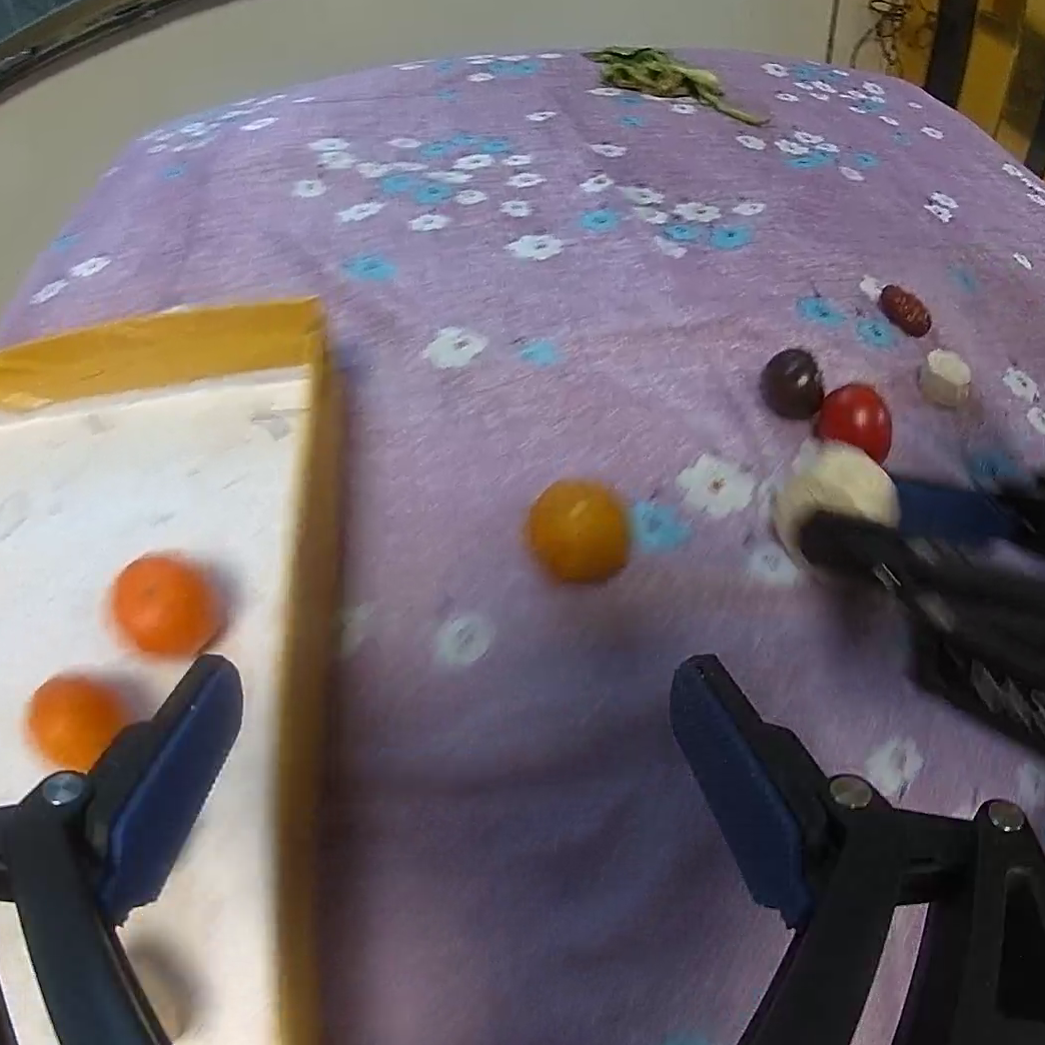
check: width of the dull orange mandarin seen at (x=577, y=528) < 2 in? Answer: yes
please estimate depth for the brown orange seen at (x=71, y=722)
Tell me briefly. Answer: 5.6 in from the camera.
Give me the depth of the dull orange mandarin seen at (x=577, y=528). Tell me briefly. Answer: Somewhere near 6.7 in.
